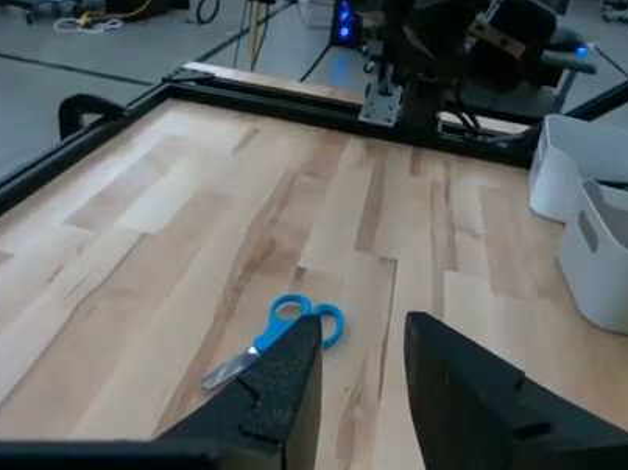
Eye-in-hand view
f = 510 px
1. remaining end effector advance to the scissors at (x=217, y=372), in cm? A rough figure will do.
20 cm.
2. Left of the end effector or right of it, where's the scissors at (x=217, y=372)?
Left.
